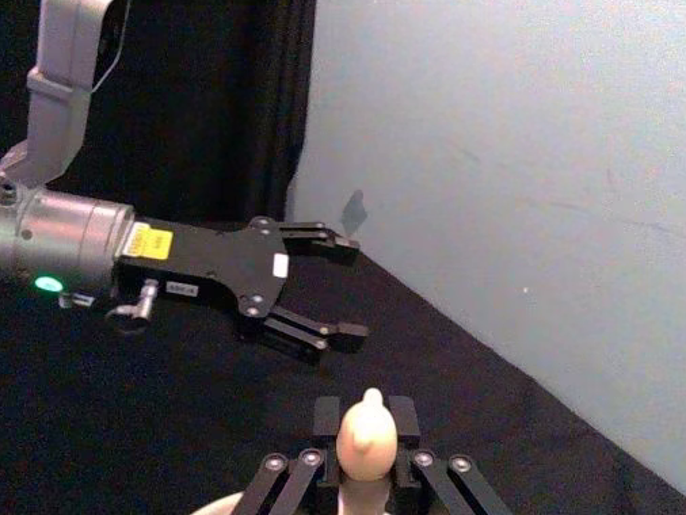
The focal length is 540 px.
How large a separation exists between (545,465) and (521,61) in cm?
36.8

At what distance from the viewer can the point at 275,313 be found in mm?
305

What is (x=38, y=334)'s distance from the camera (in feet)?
1.477

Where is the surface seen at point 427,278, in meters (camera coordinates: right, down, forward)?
(0.104, 0.025, 0.657)

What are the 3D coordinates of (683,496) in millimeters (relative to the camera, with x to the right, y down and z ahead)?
(249, 175, 393)

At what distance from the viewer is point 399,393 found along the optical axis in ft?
1.510

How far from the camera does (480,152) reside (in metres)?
0.571

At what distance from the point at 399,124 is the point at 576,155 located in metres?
0.274

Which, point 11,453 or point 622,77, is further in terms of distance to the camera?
point 622,77

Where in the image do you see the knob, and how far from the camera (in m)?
(368, 437), 0.135 m

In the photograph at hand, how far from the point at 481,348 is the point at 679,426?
190mm

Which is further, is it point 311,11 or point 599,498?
point 311,11

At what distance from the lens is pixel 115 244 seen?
29.6cm

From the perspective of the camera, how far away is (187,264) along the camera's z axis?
0.308 meters

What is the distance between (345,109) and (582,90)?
0.415m

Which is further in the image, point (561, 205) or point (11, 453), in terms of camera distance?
point (561, 205)

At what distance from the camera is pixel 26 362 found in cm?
41.3

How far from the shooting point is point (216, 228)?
77.7 cm
